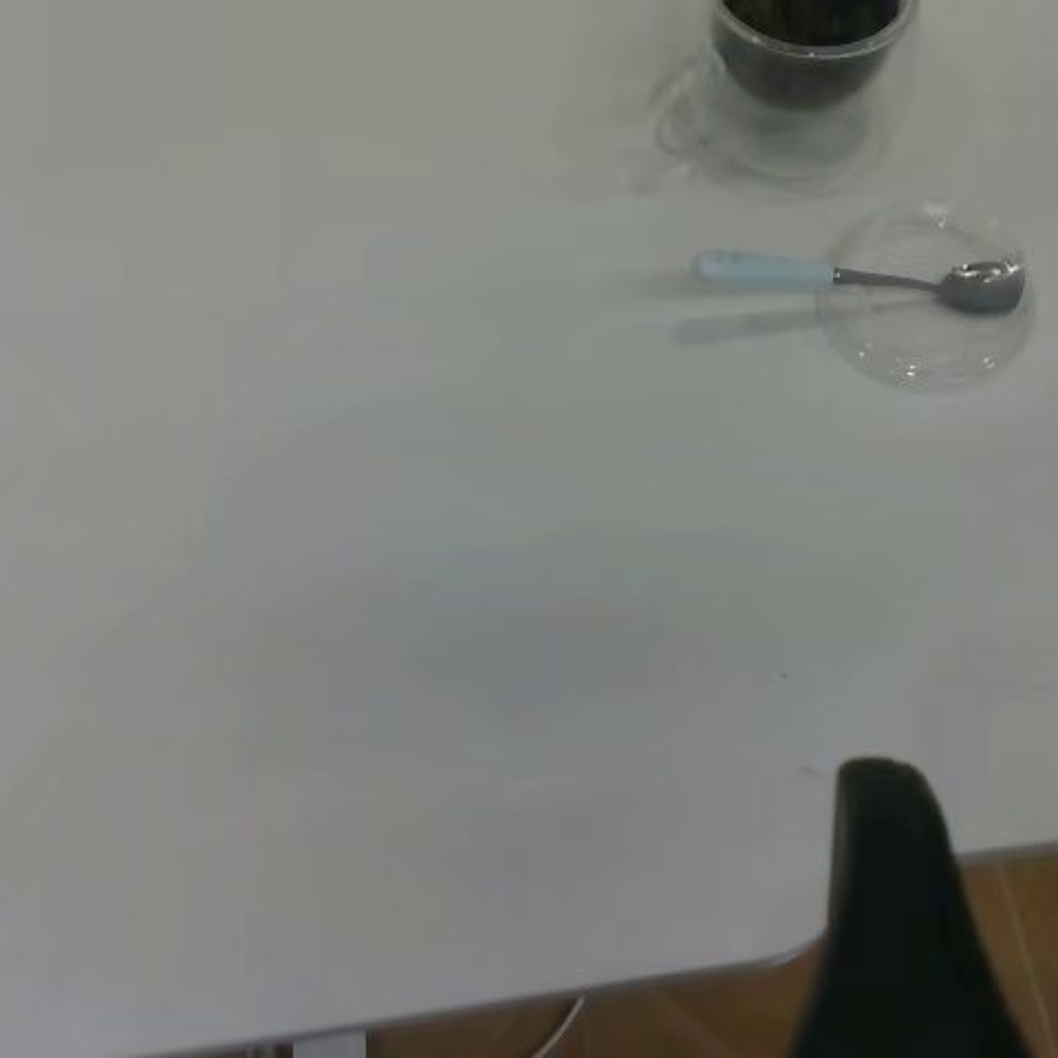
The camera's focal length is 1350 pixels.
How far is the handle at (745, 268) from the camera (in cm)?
55.5
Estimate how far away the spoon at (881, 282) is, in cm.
55.1
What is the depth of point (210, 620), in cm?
48.6
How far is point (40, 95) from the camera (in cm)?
58.3
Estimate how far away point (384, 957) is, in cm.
44.1
